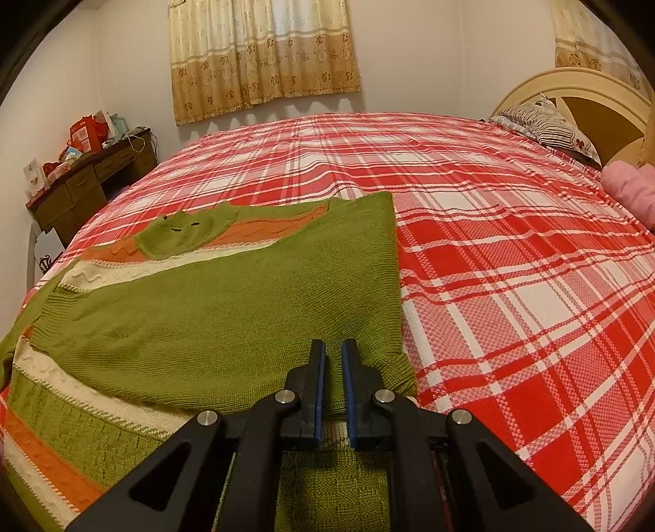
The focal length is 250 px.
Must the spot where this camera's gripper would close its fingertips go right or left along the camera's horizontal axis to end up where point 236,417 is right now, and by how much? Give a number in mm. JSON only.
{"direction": "left", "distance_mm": 32}

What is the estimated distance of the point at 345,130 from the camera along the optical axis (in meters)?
0.594

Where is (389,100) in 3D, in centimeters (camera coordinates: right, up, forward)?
(47.3, 145.1, 158.3)

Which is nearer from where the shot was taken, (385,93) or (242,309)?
(242,309)

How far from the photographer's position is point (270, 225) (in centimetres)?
22.4

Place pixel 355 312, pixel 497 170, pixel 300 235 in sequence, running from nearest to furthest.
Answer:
pixel 355 312 → pixel 300 235 → pixel 497 170

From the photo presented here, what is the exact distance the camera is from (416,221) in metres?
0.221

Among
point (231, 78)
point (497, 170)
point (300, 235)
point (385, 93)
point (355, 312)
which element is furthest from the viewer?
point (385, 93)

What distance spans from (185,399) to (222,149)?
69.6cm

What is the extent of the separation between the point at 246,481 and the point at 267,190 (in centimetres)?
31.9

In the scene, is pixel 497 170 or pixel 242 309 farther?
pixel 497 170

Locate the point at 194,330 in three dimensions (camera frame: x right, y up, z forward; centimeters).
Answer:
(-8.4, -3.0, 13.8)

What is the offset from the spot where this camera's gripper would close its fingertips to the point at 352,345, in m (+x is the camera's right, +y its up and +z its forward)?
(0.009, 0.009, -0.019)

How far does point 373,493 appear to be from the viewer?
0.238ft

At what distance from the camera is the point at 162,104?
4.446 feet

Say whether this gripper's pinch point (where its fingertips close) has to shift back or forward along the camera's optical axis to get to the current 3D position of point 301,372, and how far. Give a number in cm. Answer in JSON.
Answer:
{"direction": "back", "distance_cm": 3.6}

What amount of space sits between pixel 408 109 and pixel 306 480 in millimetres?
2250

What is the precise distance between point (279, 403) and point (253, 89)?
2043mm

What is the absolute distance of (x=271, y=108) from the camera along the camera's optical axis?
158.8 centimetres

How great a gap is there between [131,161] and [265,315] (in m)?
2.128

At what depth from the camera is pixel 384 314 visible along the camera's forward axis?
122mm

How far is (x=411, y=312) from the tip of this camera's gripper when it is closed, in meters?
0.052

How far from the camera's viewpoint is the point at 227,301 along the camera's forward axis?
0.500ft

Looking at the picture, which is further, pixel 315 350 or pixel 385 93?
pixel 385 93

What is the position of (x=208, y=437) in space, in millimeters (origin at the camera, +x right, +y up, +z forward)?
(-35, -44, 56)

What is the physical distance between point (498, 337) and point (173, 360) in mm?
192

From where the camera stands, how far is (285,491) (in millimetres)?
75
